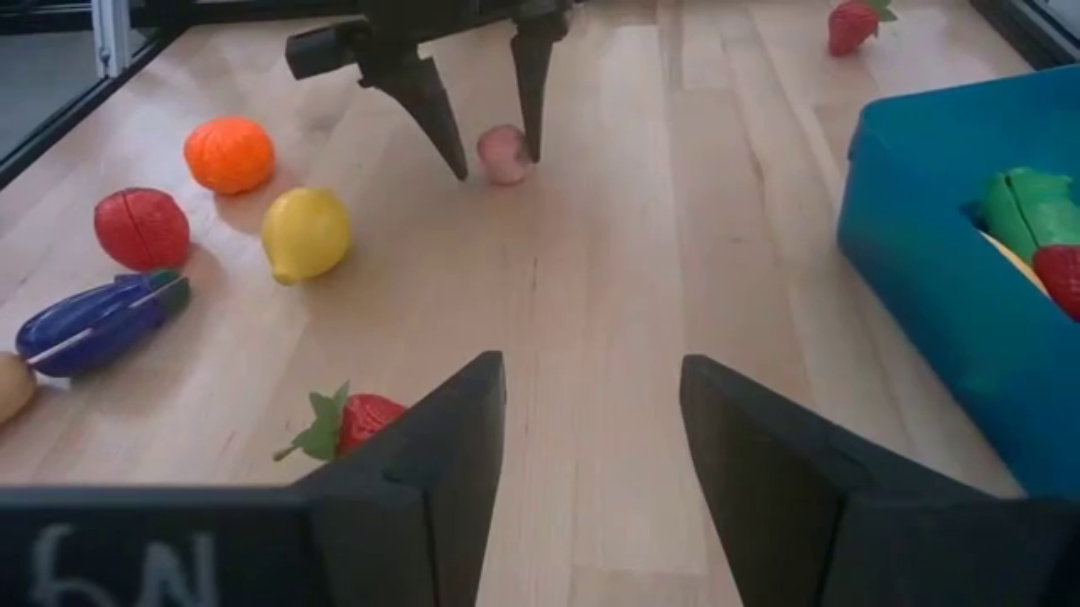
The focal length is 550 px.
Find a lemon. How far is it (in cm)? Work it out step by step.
Location: (306, 221)
Opposite edges: (292, 189), (318, 273)
Span in pixels = sqrt((318 - 292)**2 + (273 - 189)**2) = 88 px
True span ~ 4.6 cm
Depth = focal length * true span / span in pixels = 550 * 4.6 / 88 = 28.8 cm
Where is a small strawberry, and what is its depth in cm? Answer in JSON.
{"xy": [355, 415], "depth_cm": 21.2}
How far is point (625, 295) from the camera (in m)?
0.272
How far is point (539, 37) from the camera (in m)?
0.286
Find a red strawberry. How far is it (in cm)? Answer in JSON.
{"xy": [1055, 260], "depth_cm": 21.1}
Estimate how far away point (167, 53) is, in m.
0.524
